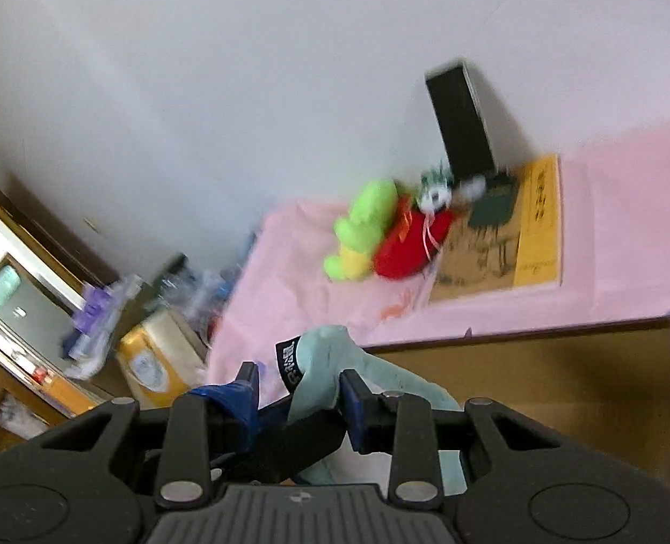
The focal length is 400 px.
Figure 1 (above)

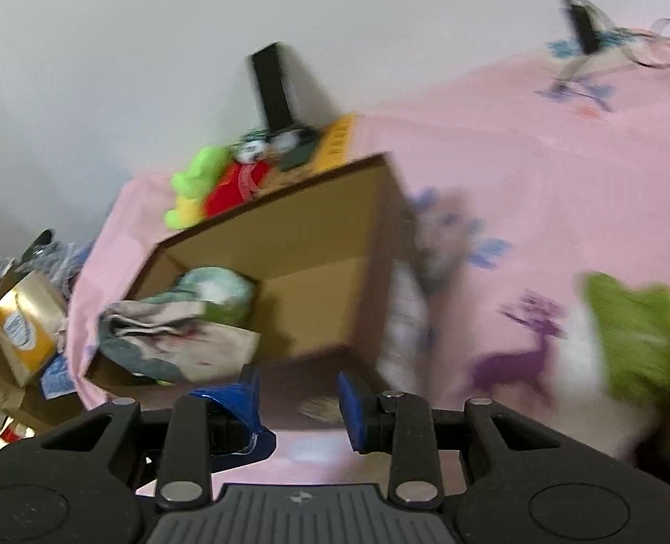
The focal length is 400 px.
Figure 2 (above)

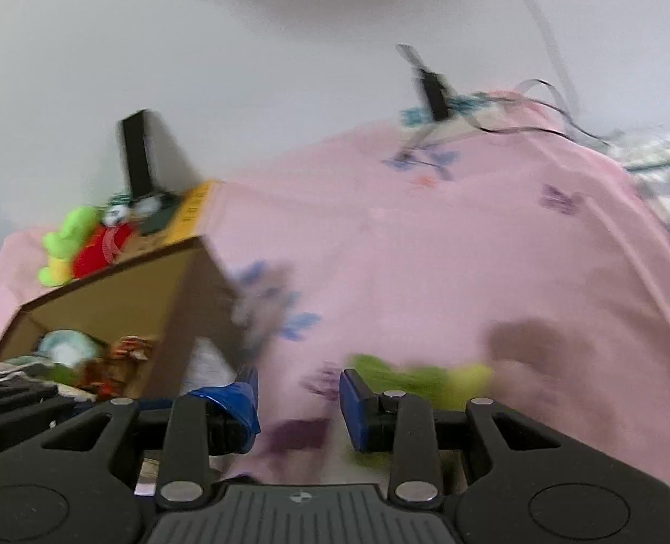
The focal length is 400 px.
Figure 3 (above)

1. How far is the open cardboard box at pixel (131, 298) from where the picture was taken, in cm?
40.6
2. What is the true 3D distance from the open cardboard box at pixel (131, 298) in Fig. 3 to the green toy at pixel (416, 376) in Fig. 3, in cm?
32.9
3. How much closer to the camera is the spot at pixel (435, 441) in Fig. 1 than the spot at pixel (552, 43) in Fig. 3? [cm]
47.0
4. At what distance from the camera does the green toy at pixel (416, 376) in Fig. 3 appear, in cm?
22.7
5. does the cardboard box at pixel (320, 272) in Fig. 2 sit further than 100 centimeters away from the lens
nope
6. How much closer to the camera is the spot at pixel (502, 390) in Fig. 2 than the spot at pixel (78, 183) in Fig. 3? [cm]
45.6
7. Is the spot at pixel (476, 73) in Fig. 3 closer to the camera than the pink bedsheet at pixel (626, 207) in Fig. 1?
nope
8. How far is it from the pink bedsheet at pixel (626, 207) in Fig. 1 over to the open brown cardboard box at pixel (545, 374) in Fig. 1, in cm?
25.1
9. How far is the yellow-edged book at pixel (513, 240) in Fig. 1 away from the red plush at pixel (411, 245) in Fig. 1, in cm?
15.8
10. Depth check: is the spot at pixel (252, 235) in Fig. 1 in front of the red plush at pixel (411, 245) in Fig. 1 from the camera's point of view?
nope
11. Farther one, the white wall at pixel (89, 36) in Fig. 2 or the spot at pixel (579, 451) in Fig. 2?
white wall at pixel (89, 36) in Fig. 2
